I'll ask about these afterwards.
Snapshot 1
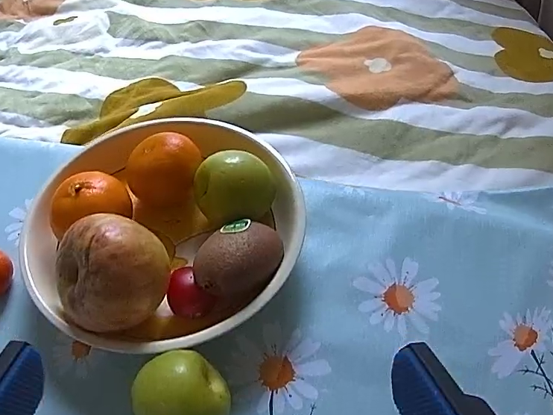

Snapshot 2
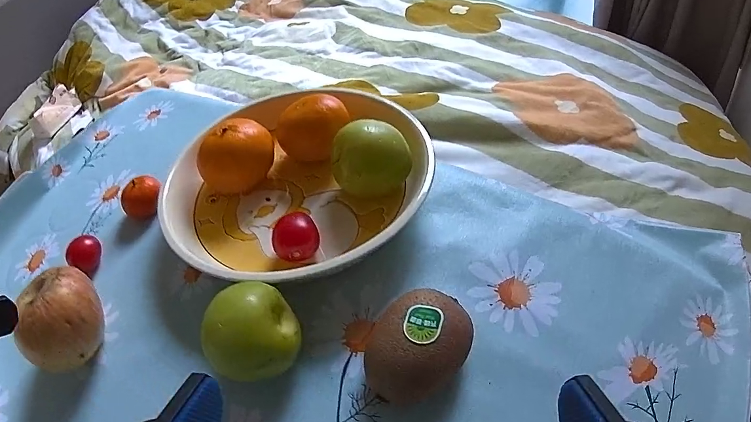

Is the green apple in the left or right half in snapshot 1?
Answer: Left.
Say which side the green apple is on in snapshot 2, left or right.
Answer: Left.
